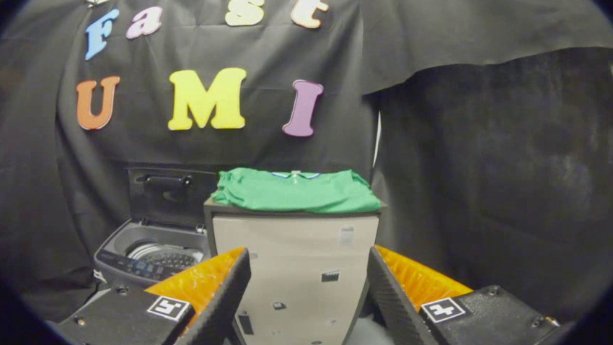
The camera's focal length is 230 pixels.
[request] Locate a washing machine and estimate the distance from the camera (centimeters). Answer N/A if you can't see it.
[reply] x=153, y=255, 60.4 centimeters
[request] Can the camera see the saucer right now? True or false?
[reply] false
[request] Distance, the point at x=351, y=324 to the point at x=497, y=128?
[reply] roughly 74.9 centimeters
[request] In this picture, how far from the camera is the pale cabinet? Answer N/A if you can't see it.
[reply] roughly 46.8 centimeters
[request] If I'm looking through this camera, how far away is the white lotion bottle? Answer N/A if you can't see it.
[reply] N/A
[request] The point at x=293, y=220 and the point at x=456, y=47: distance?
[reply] roughly 65.3 centimeters
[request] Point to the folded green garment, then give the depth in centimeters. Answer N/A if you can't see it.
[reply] x=297, y=190, 54.1 centimeters
